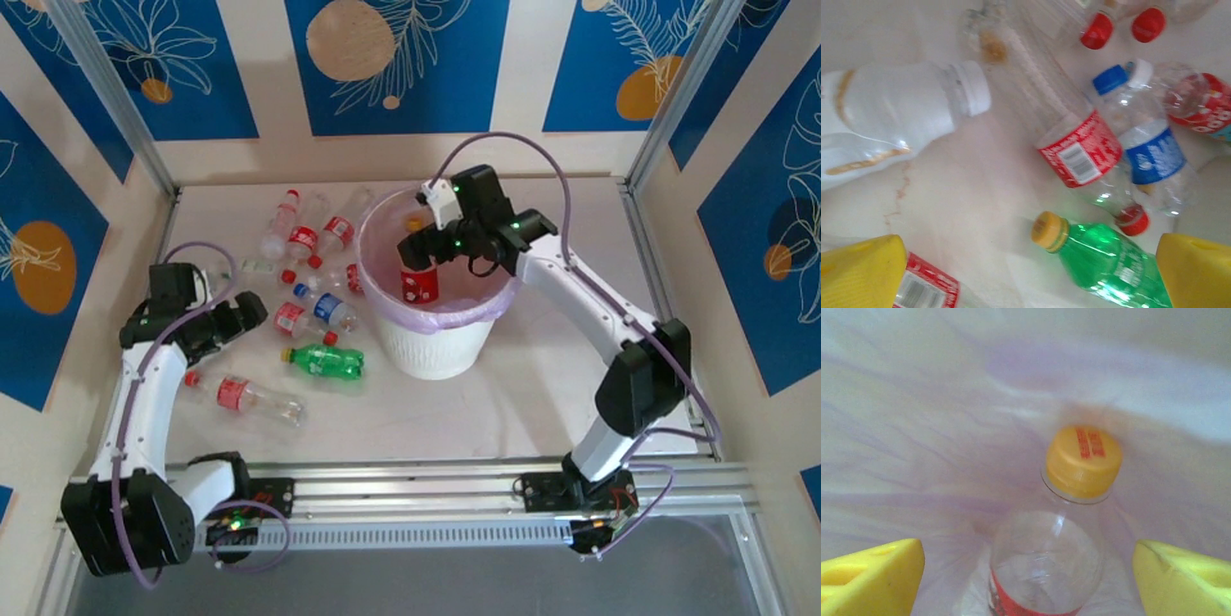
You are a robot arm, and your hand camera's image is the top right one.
the green bottle seen at (1106, 259) lateral offset from jaws - 6.4 centimetres to the right.
the red-labelled bottle seen at (923, 289) offset above or below gripper aim (wrist camera) - 8.0 centimetres down.
remaining TCP advance to the green bottle seen at (1106, 259) - 8.1 centimetres.
left or right from the jaws to the blue-labelled bottle seen at (1151, 157) - Right.
L/R offset from the fingertips to the red-labelled bottle seen at (923, 289) - 6.9 centimetres to the left.
the green bottle seen at (1106, 259) above/below tool axis (wrist cam) - 9.8 centimetres down.
